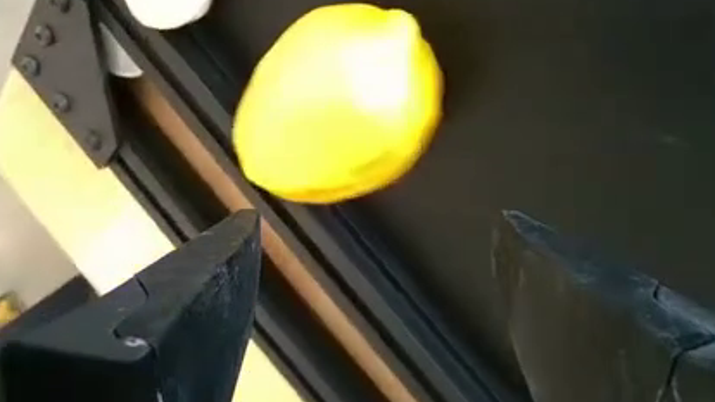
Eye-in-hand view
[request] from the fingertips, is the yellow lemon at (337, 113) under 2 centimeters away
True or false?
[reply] False
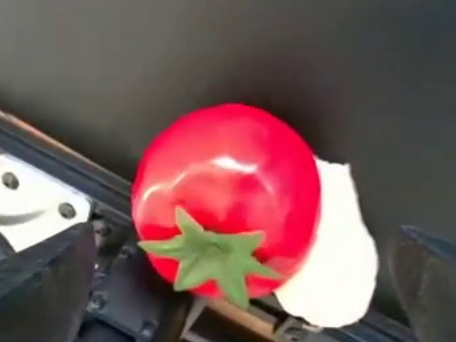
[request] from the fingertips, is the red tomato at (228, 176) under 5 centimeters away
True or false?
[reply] True
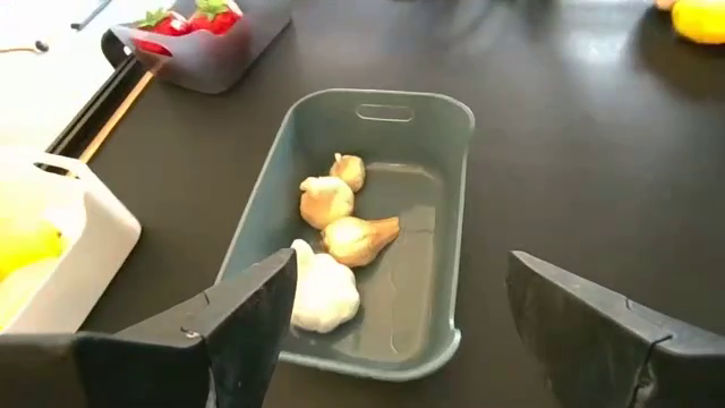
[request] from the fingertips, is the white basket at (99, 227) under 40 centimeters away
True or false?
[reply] True
